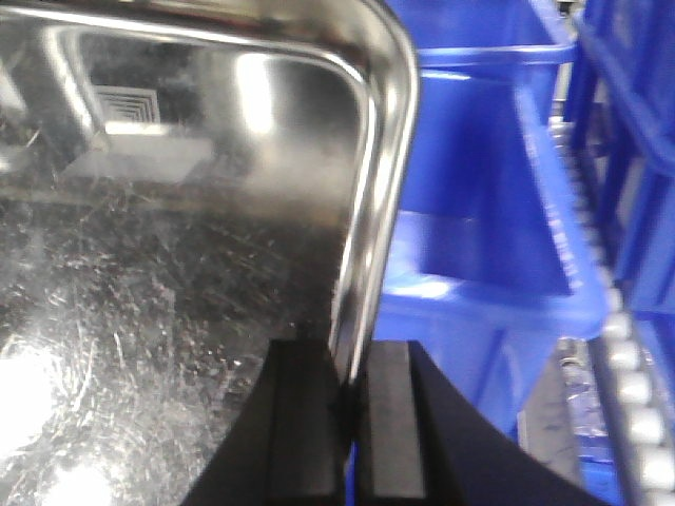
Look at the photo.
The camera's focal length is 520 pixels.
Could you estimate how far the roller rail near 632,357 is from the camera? The depth is 18.1 in.
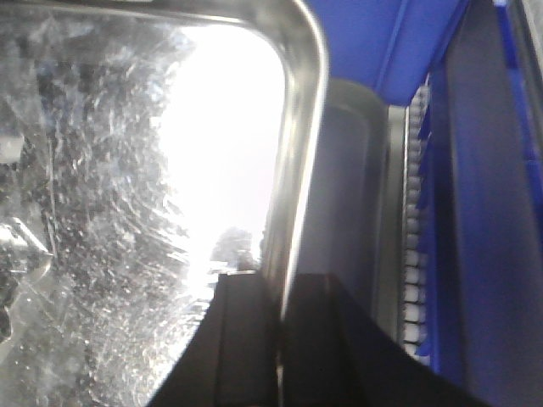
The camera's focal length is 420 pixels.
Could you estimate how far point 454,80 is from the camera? The depth is 12.3 in.
